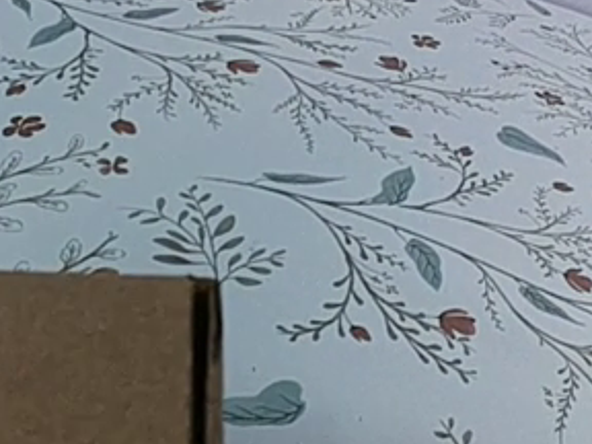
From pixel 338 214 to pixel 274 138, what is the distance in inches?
1.90

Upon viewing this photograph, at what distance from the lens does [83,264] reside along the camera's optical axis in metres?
0.201

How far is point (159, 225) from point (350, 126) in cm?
9.9

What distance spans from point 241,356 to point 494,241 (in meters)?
0.101

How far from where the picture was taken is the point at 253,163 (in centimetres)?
25.3

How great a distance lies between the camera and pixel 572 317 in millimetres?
210

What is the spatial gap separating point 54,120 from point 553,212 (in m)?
0.195

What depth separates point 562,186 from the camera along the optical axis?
268 mm

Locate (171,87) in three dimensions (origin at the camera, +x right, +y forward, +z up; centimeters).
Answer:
(-5.2, 29.1, 5.7)

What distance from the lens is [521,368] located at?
0.191m

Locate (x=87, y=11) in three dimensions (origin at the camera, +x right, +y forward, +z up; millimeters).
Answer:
(-109, 349, 112)

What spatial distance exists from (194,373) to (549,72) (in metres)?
0.338

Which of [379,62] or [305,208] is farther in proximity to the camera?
[379,62]

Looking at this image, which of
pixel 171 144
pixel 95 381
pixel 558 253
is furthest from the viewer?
pixel 171 144

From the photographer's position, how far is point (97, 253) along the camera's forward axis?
206mm

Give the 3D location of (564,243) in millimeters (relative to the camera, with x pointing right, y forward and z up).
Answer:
(96, 238, -8)

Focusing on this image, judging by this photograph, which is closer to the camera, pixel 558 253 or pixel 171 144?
pixel 558 253

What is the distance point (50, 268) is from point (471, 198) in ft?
0.488

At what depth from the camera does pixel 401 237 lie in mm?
230

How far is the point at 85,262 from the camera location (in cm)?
20.2

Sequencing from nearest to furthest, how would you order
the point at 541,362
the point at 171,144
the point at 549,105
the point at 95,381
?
the point at 95,381, the point at 541,362, the point at 171,144, the point at 549,105

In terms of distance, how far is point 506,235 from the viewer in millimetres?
238

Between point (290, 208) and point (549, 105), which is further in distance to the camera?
point (549, 105)
